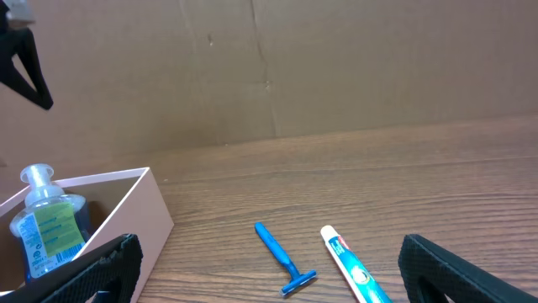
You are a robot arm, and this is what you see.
What is the distance between the camera and the blue razor at (299, 279)? Report lengths in cm. A rough figure will do. Number only. 28
Say whether the arm needs to shift left or right to align with the toothpaste tube at (366, 289). right
To aim at the blue razor at (299, 279), where should the TCP go, across and up or down? Report lengths in cm. A rough figure will do. Number only. Count right and down as positive. +3, +17
My camera shows the toothpaste tube at (366, 289); should I move up or down in this frame to point straight at it? down
